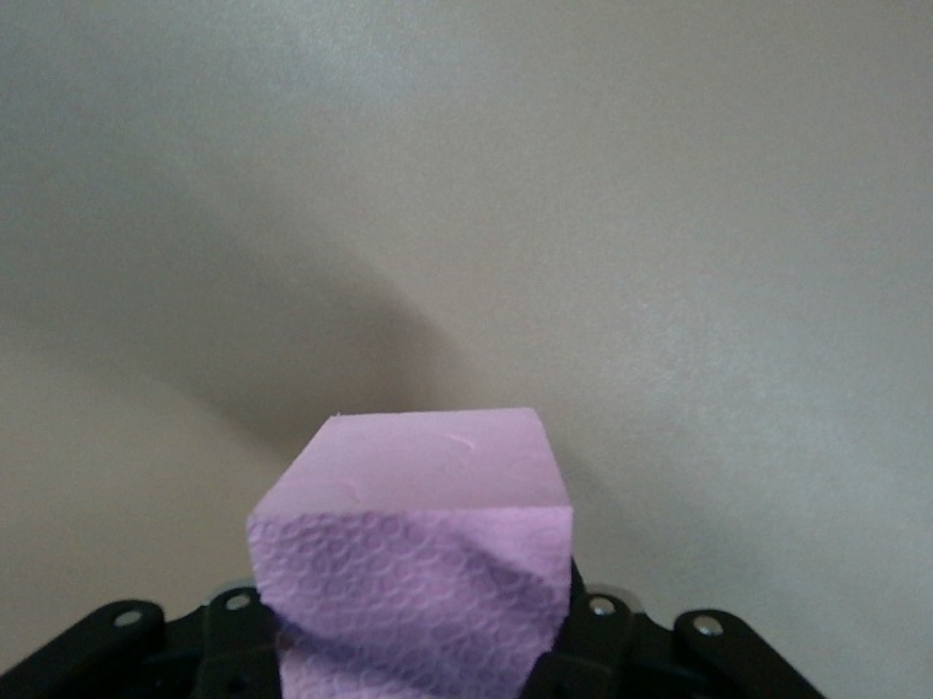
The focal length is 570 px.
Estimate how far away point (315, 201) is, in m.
0.213
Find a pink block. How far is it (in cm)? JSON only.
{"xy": [410, 542], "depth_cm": 10.3}
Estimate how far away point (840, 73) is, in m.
0.206
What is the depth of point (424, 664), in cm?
10.9
